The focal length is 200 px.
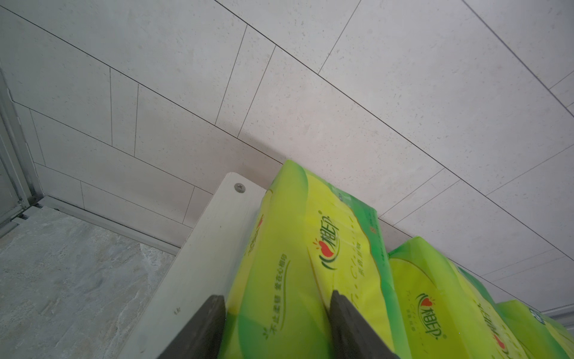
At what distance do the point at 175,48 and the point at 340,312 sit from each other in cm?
30.4

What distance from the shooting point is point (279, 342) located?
0.072m

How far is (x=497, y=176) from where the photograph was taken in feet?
1.002

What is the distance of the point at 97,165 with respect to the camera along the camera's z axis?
1.214 feet

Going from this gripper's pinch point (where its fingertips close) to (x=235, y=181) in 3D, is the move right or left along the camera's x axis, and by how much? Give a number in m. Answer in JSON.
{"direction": "left", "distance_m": 0.047}

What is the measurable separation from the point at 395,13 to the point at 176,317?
12.87 inches

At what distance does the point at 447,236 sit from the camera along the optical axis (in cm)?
38.9

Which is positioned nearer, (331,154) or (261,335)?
(261,335)

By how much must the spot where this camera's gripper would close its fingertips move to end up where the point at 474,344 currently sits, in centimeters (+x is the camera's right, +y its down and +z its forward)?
(13.3, 4.9, 4.1)

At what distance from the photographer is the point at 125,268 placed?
1.323ft

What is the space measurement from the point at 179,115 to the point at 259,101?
123 millimetres

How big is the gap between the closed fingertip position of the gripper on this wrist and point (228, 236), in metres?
0.086

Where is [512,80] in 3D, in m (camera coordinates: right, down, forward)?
(0.279, -0.120, 0.241)

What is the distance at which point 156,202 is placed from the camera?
414 millimetres

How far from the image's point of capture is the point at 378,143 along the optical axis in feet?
0.995

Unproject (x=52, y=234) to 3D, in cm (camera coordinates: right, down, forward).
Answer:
(-43.1, 8.3, 38.1)

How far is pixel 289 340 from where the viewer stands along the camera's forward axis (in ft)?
0.240

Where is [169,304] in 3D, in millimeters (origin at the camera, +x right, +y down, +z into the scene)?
(-66, 66, 121)

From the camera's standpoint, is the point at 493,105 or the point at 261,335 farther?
the point at 493,105

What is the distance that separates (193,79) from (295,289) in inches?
10.87

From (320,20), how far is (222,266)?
0.256 meters

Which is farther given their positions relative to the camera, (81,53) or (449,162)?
(449,162)

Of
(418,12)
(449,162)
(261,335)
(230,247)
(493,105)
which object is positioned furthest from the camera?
(449,162)

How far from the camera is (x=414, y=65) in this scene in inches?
9.70

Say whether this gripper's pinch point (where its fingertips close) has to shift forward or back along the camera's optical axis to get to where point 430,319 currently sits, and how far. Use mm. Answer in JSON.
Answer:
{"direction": "forward", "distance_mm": 64}

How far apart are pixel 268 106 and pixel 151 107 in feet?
0.564

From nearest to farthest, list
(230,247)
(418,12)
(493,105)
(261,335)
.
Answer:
(261,335) → (230,247) → (418,12) → (493,105)
